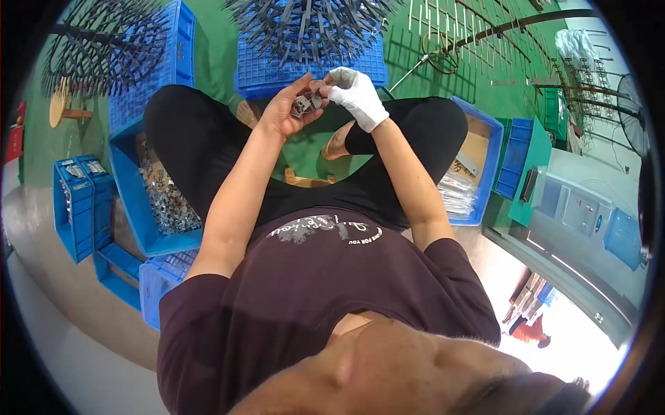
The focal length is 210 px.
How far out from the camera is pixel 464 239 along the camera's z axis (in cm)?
116.0

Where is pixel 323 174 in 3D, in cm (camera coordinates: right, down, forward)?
(-2.1, -11.1, 80.7)

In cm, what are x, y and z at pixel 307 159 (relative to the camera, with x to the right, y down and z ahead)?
(-7.9, -16.3, 77.8)

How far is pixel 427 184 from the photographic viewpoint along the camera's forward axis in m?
0.349

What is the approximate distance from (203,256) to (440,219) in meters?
0.393

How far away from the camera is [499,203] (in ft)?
3.451

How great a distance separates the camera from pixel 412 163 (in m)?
0.347

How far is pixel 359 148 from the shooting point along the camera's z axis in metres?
0.650

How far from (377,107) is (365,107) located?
0.078 ft

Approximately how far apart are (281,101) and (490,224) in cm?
147.8

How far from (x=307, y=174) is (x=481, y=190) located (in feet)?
2.220

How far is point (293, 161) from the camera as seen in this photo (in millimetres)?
771

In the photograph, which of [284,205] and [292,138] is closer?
[284,205]

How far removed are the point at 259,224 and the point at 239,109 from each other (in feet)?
1.604

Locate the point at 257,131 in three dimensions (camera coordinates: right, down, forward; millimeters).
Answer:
(-122, -122, 332)

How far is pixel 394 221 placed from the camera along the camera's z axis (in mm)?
449

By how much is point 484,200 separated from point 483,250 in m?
0.837

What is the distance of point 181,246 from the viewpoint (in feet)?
1.849

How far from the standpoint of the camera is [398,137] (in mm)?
335
